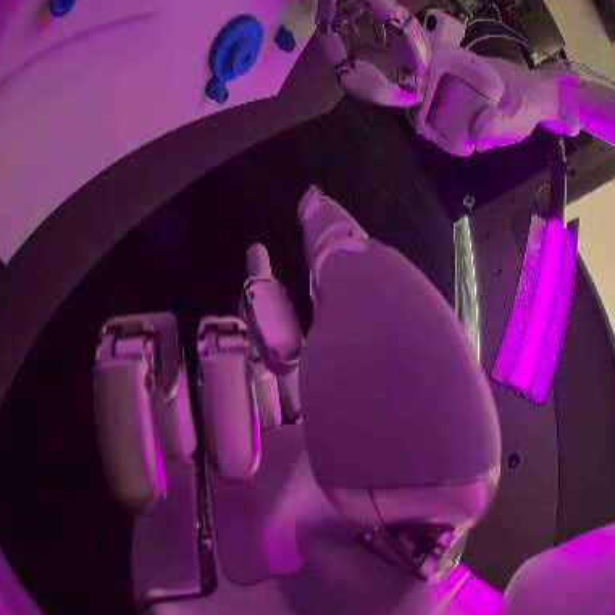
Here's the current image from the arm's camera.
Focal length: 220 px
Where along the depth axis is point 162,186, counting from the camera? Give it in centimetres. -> I'd estimate 25.3 centimetres.
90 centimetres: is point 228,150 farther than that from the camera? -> no
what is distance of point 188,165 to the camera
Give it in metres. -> 0.275 metres from the camera.
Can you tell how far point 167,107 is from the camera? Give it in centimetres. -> Looks like 14.8 centimetres.
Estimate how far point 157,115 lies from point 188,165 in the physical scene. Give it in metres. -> The distance is about 0.137 metres.
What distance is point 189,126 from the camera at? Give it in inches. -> It's about 8.2 inches away.
